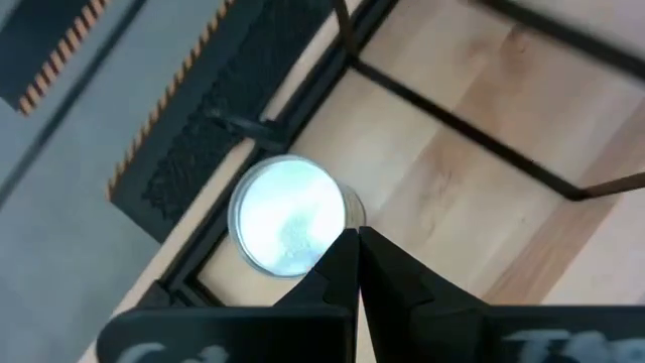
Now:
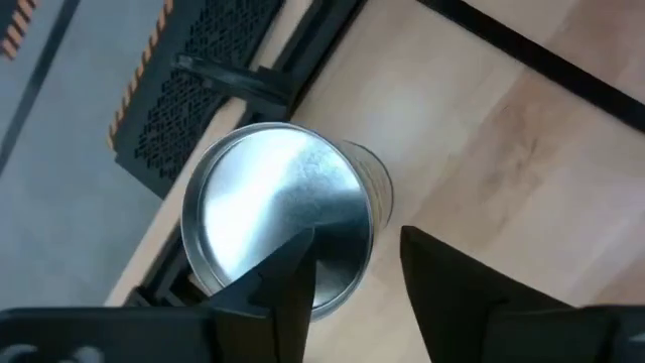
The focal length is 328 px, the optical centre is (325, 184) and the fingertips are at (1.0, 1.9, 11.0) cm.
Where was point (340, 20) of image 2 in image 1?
[322, 90]
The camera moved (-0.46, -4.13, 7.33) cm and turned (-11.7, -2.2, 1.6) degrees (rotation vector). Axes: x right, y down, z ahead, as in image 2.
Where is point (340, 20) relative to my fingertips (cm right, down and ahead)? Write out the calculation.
Same point in image 1: (322, 90)
Lens distortion: small
With the camera's turn undone = (322, 90) rotated by (11.7, 2.2, -1.6) degrees = (331, 12)
Parallax in x = 331 - 340 = -9 px, too small to triangulate
Depth by eye ≈ 19.5 cm
Right of the camera = (x - centre x) · depth / focal length = (340 - 325) · 19.5 / 328 = 0.9 cm
Down from the camera = (y - centre y) · depth / focal length = (20 - 184) · 19.5 / 328 = -9.8 cm
From the fingertips = (right, down, depth) - fingertips = (0.9, -9.8, 19.5) - (1.0, 1.9, 11.0) = (-0.1, -11.7, 8.5) cm
If I closed now, would that point be between the fingertips? no
